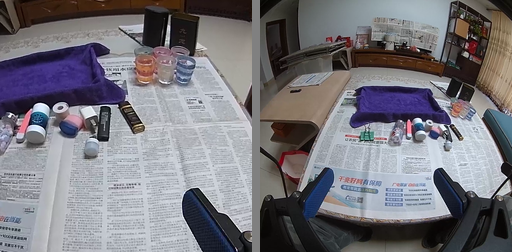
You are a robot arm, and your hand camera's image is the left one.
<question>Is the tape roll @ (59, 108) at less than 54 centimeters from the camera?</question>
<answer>Yes</answer>
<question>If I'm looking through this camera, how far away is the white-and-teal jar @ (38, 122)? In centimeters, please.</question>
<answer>Maybe 35.8 centimeters.</answer>
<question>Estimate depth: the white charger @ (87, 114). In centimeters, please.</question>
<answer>That's 38.2 centimeters.</answer>
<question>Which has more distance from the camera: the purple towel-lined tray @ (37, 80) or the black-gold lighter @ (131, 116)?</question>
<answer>The purple towel-lined tray.</answer>
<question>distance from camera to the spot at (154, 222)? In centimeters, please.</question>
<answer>27.3 centimeters from the camera.</answer>
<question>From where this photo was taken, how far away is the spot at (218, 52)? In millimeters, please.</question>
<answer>I'd say 1578 millimeters.</answer>
